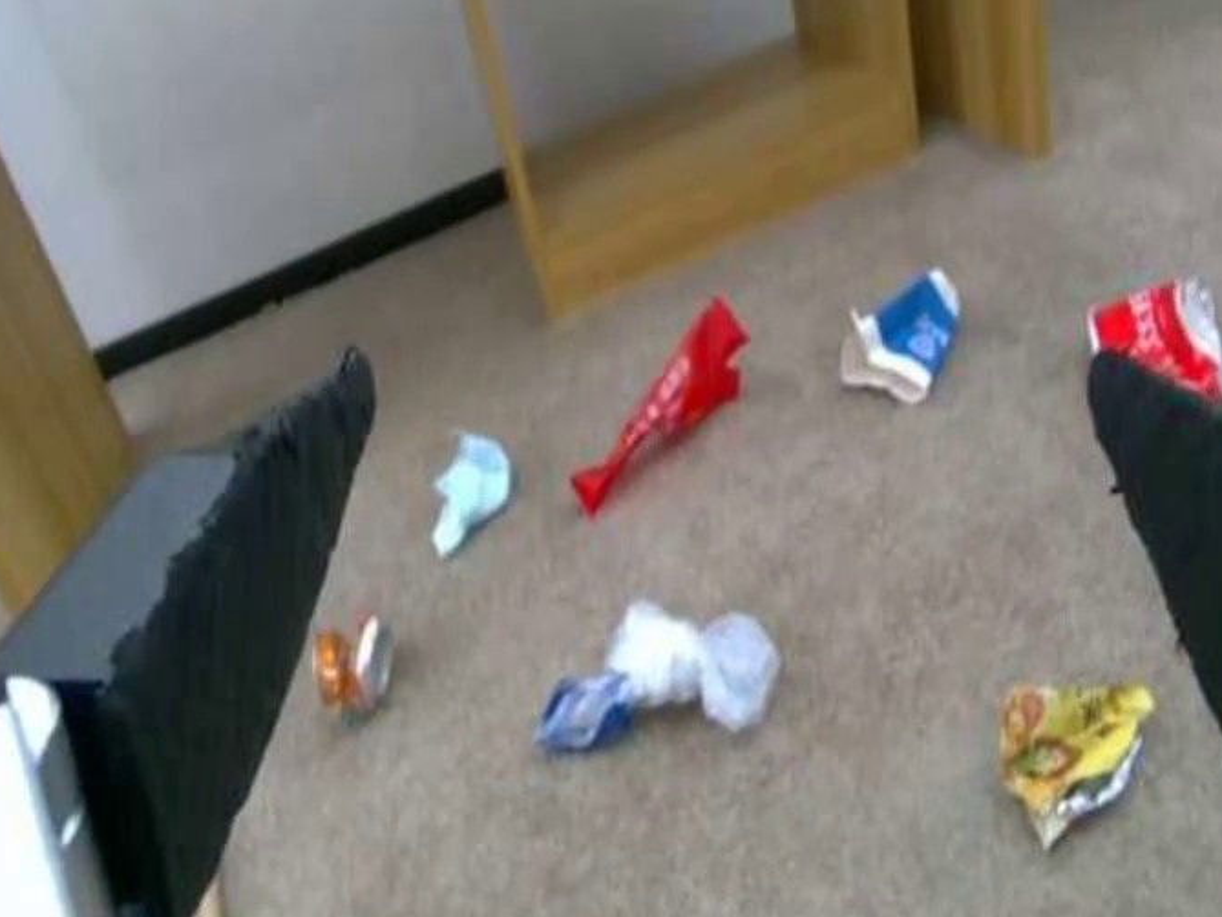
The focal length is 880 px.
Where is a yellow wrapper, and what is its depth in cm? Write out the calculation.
Position in the image: (1067, 740)
Opposite edges: (1000, 767), (1133, 767)
Apparent size = 1133 - 1000 = 133 px
True size ≈ 7.7 cm
Distance from the camera = focal length × true size / apparent size = 880 × 7.7 / 133 = 50.9 cm
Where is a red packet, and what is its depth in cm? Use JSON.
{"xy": [1158, 324], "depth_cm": 76.8}
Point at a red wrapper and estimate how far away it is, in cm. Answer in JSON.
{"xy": [702, 379], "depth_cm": 90.7}
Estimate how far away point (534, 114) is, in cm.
160.8
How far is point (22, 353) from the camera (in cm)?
109.5
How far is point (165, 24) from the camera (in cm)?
141.5
